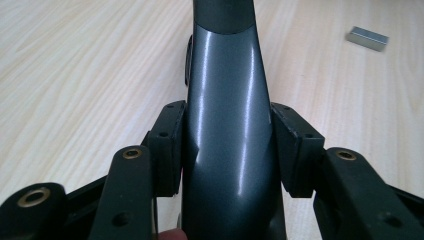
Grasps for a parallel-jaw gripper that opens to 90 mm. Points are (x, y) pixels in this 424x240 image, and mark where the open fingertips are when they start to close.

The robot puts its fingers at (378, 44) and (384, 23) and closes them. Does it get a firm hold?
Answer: No

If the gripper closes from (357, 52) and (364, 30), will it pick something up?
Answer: Yes

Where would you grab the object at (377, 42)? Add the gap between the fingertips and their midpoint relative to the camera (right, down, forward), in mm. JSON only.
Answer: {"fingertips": [[328, 29], [402, 56]], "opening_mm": 76, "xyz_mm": [161, -81, 225]}

